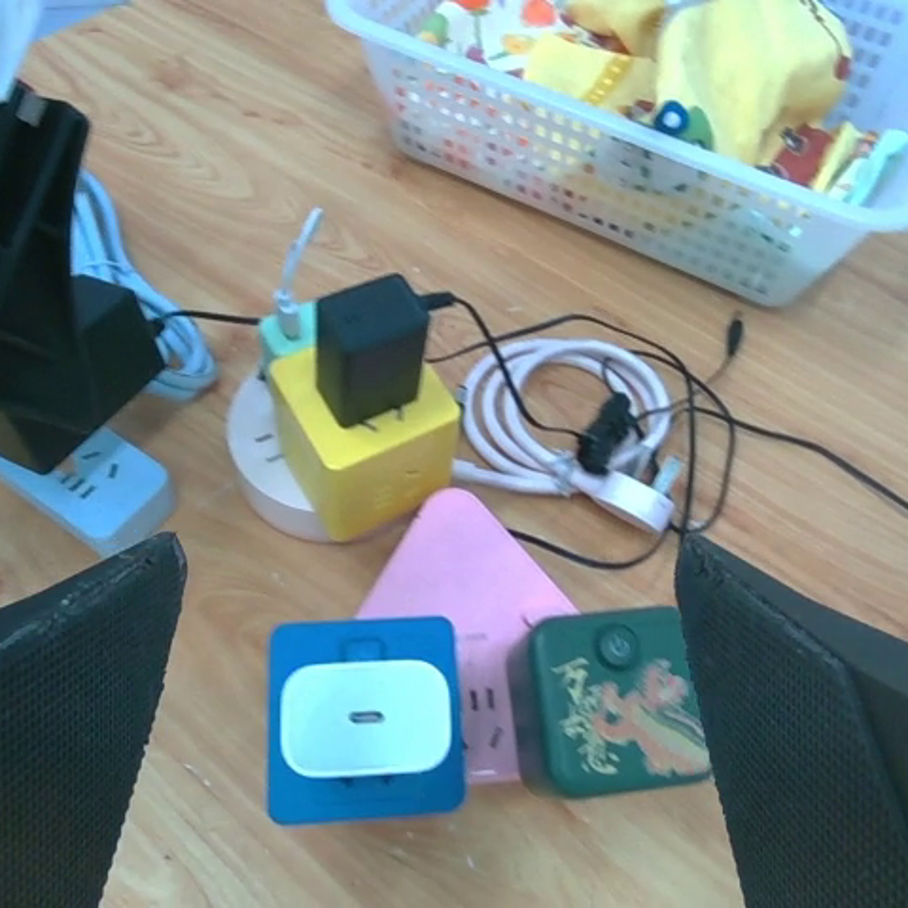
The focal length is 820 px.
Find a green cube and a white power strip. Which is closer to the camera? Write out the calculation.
Green cube: at (604, 695), depth: about 25.7 cm
White power strip: at (108, 496), depth: about 35.6 cm
Comparison: 25.7 < 35.6
Closer to the camera: green cube
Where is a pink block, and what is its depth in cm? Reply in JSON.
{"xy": [464, 576], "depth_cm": 33.0}
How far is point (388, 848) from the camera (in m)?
0.310
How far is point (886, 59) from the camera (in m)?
0.542
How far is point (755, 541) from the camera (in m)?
0.401
